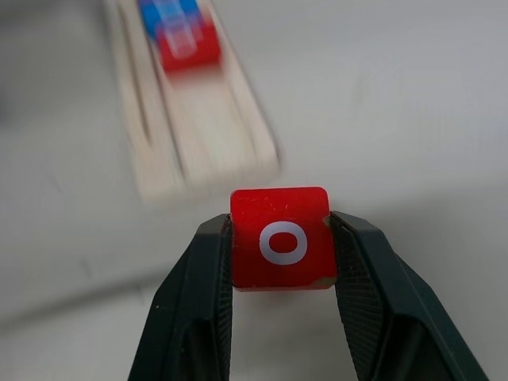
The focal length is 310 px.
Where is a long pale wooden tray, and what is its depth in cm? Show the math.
Position in the image: (202, 139)
Opposite edges: (124, 103), (247, 81)
Span in pixels = sqrt((247 - 124)**2 + (103 - 81)**2) = 125 px
Actual span ~ 7.0 cm
Distance from the camera = focal length * actual span / span in pixels = 310 * 7.0 / 125 = 17.4 cm
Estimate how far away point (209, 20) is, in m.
0.196
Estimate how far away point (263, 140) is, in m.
0.159
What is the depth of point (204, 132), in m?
0.163
